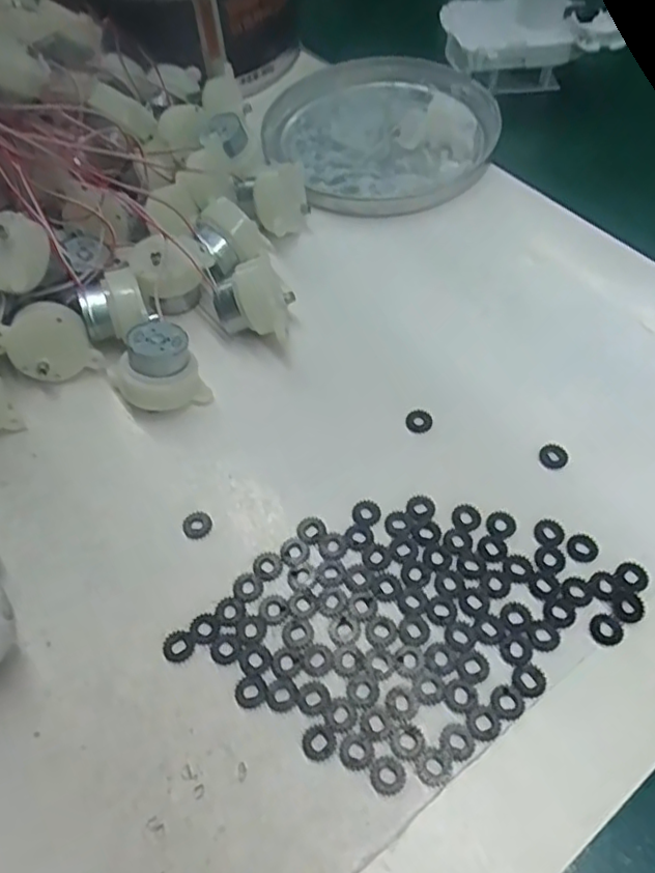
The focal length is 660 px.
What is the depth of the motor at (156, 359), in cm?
27.1
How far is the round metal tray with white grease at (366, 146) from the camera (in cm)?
37.3
